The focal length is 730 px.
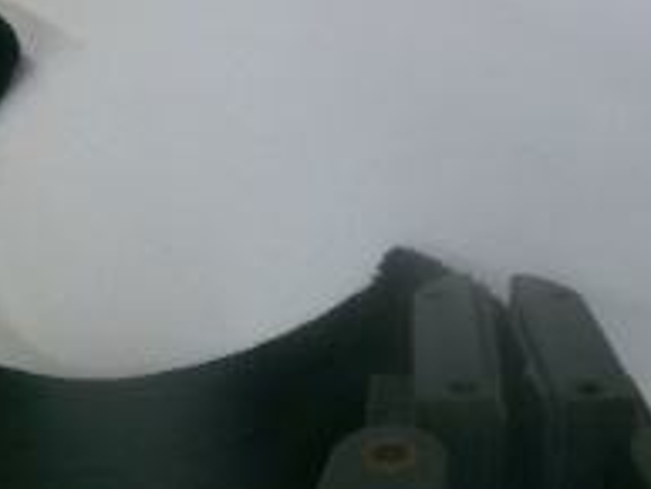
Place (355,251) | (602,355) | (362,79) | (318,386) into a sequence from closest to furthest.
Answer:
(602,355) → (318,386) → (355,251) → (362,79)

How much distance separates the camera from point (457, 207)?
0.403 feet

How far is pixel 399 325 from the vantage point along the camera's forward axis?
0.10 metres

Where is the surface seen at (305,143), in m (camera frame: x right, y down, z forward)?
(-0.003, -0.018, 0.137)

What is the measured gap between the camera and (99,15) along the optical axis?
0.565ft

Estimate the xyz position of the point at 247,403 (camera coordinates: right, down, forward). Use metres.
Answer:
(-0.010, 0.021, 0.098)

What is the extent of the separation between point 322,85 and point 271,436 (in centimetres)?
7.5

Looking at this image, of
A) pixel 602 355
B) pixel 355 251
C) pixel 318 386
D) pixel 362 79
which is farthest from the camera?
pixel 362 79

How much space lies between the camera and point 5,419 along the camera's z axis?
10.2cm

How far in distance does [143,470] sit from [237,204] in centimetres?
5.1

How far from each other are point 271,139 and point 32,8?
7.5 centimetres

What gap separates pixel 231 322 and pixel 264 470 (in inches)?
1.12

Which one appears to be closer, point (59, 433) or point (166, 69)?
point (59, 433)

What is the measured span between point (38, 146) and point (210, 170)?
0.04 m

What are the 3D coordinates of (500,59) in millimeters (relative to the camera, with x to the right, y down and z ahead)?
(35, -37, 145)

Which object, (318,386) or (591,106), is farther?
(591,106)

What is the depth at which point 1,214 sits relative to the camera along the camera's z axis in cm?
14.0

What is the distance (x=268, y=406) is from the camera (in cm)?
9.8

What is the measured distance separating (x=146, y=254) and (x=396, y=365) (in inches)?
1.95

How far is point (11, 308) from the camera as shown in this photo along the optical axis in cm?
12.5

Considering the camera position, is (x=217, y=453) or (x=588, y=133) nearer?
(x=217, y=453)

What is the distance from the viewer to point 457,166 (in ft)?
0.42

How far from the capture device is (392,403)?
8.1 cm
